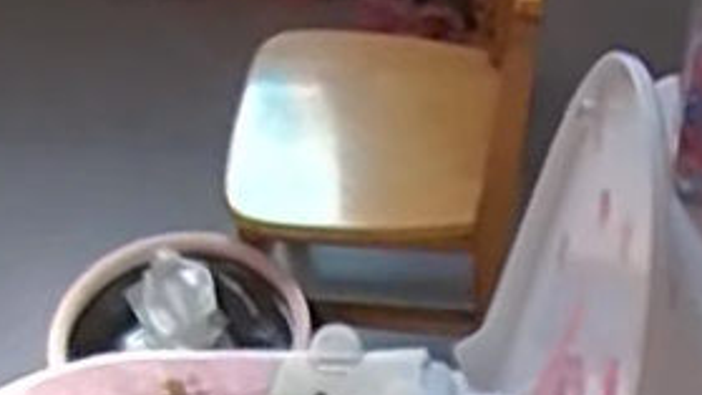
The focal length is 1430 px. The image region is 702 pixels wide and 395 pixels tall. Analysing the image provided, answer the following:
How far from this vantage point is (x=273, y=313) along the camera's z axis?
1499mm

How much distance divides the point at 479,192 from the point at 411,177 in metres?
0.304

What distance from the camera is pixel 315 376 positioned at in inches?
49.71

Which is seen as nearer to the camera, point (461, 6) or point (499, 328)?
point (499, 328)

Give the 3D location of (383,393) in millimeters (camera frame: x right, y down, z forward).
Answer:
(29, 169, 1251)

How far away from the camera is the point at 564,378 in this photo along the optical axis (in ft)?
3.116

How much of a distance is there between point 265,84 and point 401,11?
40.2 cm

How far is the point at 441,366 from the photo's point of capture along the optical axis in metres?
1.270

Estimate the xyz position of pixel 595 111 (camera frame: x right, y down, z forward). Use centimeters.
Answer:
(16.2, -5.7, 94.9)

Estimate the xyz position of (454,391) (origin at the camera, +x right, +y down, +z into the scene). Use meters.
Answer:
(0.090, 0.168, 1.255)

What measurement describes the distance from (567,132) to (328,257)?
80.4cm

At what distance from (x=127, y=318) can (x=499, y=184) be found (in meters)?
0.443

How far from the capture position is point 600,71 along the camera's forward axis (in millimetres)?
927

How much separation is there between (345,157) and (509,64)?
47.9 centimetres

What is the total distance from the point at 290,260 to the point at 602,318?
0.872 metres

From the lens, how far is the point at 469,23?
2.084 meters

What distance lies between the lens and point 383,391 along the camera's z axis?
49.30 inches

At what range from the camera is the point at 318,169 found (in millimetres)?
1819

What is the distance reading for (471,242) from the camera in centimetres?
153.1
